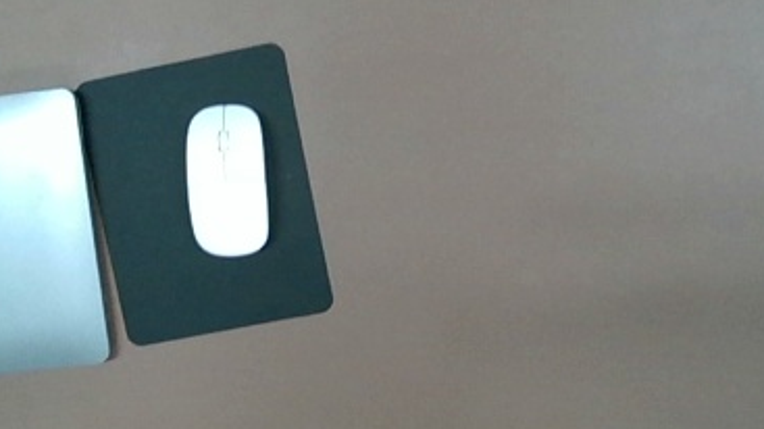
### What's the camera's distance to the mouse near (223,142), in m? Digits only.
0.597

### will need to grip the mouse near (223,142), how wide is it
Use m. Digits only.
0.059

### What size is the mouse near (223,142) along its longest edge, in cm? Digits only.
11.4

